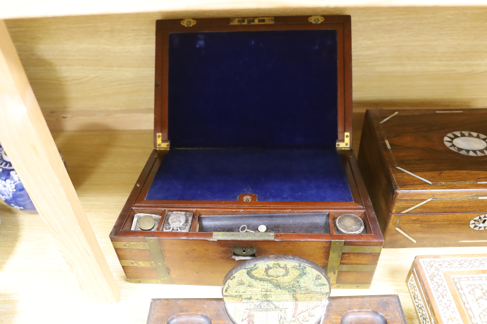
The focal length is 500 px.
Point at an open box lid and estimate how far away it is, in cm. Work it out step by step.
Position in the image: (253, 82)
Edges: (155, 84), (351, 81)
Size in pixels = √((351 − 155)² + (84 − 81)²) = 196 px
True size ≈ 39.5 cm
Distance from the camera = focal length × true size / size in pixels = 500 × 39.5 / 196 = 100.8 cm
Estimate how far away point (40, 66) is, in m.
1.171
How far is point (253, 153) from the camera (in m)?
1.018
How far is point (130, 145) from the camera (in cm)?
120.6
